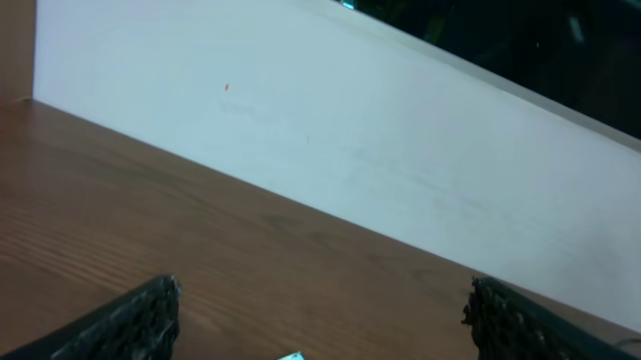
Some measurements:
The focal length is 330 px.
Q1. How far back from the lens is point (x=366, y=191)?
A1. 670 mm.

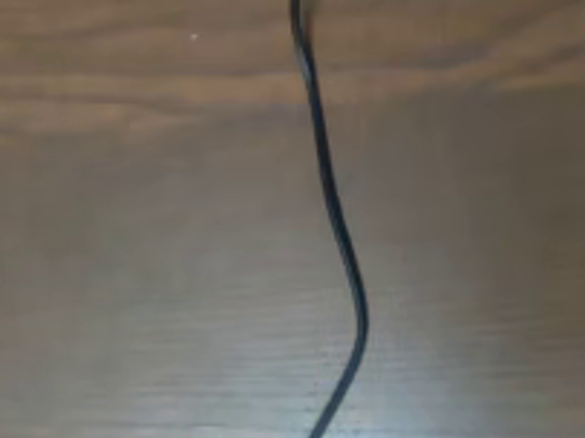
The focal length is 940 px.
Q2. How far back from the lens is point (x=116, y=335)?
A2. 485 mm.

